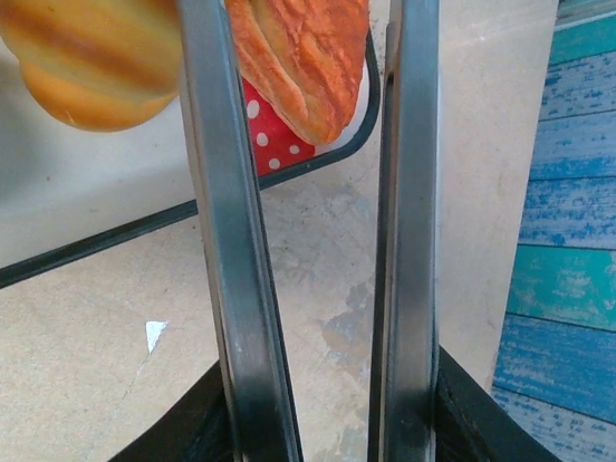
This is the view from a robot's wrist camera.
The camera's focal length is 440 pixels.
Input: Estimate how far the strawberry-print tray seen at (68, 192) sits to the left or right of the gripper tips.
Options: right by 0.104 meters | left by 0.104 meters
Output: left by 0.104 meters
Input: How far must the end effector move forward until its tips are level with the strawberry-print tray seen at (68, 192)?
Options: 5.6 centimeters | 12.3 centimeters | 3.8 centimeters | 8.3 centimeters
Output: 8.3 centimeters
